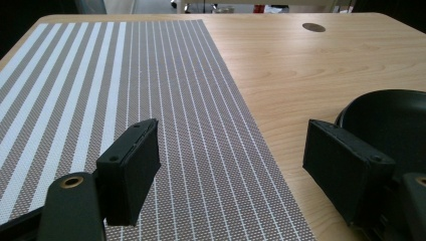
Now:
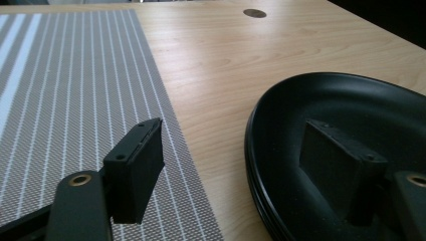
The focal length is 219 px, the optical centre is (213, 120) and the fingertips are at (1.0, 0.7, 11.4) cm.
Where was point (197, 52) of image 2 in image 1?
[264, 63]
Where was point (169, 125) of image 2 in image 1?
[249, 127]
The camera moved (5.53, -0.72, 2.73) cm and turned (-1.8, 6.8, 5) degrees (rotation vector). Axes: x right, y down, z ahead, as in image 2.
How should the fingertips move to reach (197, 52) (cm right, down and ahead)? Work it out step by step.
Same point in image 1: (264, 63)
Lens distortion: small
Corrected for the turn = (264, 63) rotated by (1.8, -6.8, -5) degrees = (232, 54)
Parallax in x = 232 - 197 = 35 px
Pixels from centre = 232 - 213 = 19 px
Depth = (focal length * move right - pixels from centre * move ahead) / parallax = (219 * 5.53 - 19 * 2.73) / 35 = (1211.07 - 51.87) / 35 = 1159.2 / 35 = 33.1 cm
Right of the camera = (x - centre x) * depth / focal length = (197 - 213) * 33.1 / 219 = -2.4 cm
Down from the camera = (y - centre y) * depth / focal length = (52 - 120) * 33.1 / 219 = -10.3 cm
Offset = (right, down, depth) - fingertips = (-2.4, -10.3, 33.1) - (1.0, 0.7, 11.4) = (-3.4, -11.0, 21.7) cm
Between the fingers? no
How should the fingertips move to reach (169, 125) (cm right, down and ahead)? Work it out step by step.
Same point in image 1: (249, 127)
Lens distortion: small
Corrected for the turn = (249, 127) rotated by (1.8, -6.8, -5) degrees = (223, 118)
Parallax in x = 223 - 169 = 54 px
Pixels from centre = 223 - 213 = 10 px
Depth = (focal length * move right - pixels from centre * move ahead) / parallax = (219 * 5.53 - 10 * 2.73) / 54 = (1211.07 - 27.3) / 54 = 1183.77 / 54 = 21.9 cm
Right of the camera = (x - centre x) * depth / focal length = (169 - 213) * 21.9 / 219 = -4.4 cm
Down from the camera = (y - centre y) * depth / focal length = (125 - 120) * 21.9 / 219 = 0.5 cm
Offset = (right, down, depth) - fingertips = (-4.4, 0.5, 21.9) - (1.0, 0.7, 11.4) = (-5.4, -0.2, 10.5) cm
Between the fingers? no
